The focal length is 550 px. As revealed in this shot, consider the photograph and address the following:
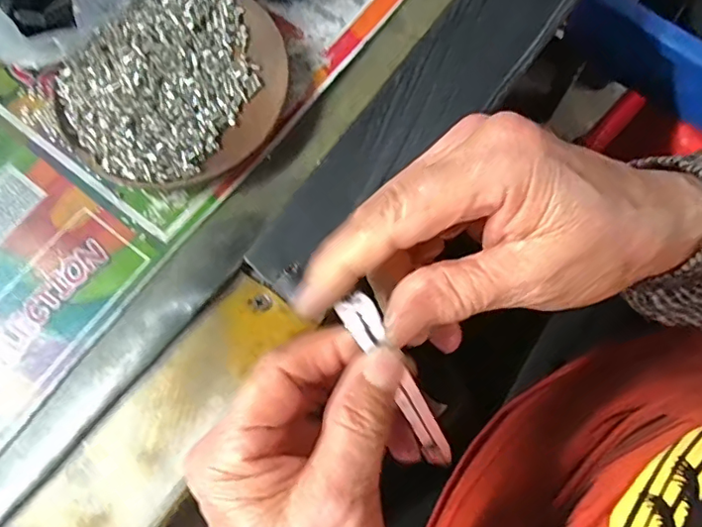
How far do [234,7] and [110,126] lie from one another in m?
0.091

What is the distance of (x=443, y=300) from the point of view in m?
0.180

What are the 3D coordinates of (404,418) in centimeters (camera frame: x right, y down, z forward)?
(2.1, 6.1, 21.0)

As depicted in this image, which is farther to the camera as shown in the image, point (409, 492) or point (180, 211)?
point (409, 492)

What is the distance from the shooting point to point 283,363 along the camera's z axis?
18.6 cm

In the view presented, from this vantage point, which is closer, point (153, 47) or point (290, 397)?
point (290, 397)

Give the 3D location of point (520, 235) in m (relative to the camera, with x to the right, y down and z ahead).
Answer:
(0.054, -0.008, 0.180)

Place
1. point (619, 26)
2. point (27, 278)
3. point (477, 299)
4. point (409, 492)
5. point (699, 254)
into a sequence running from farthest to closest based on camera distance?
point (409, 492)
point (619, 26)
point (27, 278)
point (699, 254)
point (477, 299)

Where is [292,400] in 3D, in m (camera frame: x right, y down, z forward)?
(-0.020, 0.048, 0.187)

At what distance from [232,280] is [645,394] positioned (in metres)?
0.227

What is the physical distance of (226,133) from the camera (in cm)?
27.9

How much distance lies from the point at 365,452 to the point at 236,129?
0.176 m

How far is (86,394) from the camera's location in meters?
0.242

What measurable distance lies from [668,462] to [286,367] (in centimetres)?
16.7

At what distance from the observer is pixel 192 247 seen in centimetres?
26.4

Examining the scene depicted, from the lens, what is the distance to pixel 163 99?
0.901ft

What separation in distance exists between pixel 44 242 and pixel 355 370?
0.180 m

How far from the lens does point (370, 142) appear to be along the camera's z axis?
0.278 metres

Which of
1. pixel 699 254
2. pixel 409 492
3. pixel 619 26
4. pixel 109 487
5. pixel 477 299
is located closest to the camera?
pixel 477 299

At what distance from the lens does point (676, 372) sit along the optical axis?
0.976 feet

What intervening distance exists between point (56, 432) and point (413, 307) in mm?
173

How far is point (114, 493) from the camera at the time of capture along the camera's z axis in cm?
22.8

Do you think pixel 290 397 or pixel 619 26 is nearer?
pixel 290 397
